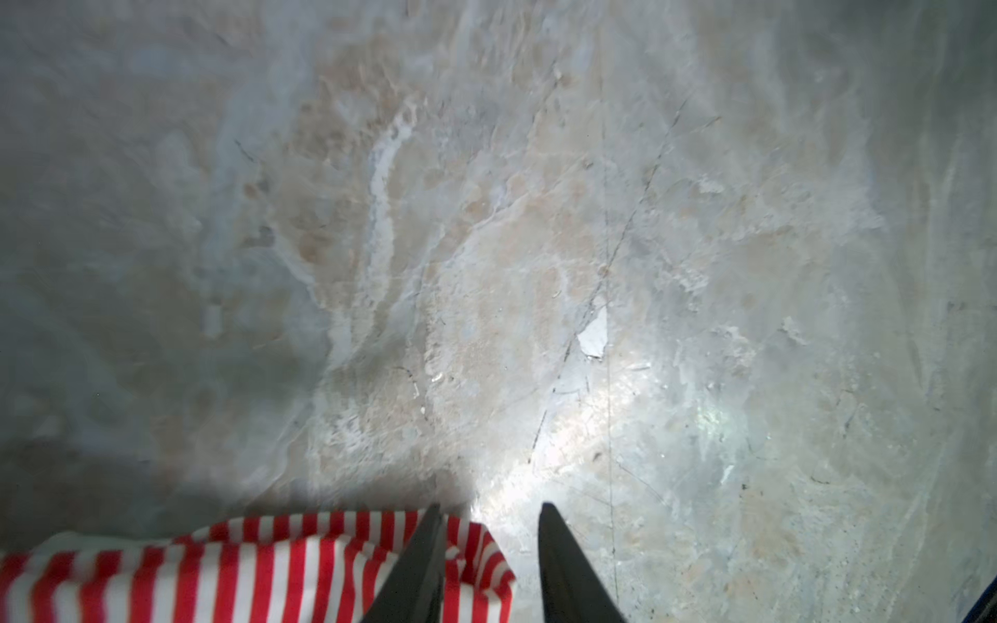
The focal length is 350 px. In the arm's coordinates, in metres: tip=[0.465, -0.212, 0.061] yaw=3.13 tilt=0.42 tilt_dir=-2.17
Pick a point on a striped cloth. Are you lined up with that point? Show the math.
Striped cloth: at (243, 571)
Going straight down, the gripper lands at: (459, 433)
Error right in the image ≈ -0.071 m
Error up in the image ≈ -0.022 m
Image right, in the arm's axes = (cos(yaw), sin(yaw)) = (cos(3.13), sin(3.13)) = (-1.000, 0.012)
Image up, in the arm's axes = (-sin(yaw), cos(yaw)) = (-0.012, -1.000)
Move = error right * image right + error up * image up = -0.071 * (-1.000, 0.012) + (-0.022) * (-0.012, -1.000) = (0.071, 0.021) m
Goal = tip + move = (0.465, -0.212) + (0.071, 0.021) = (0.536, -0.191) m
Length of the move = sqrt(0.071^2 + 0.021^2) = 0.074 m
Lined up (within 0.02 m)? 0.074 >= 0.02, so no
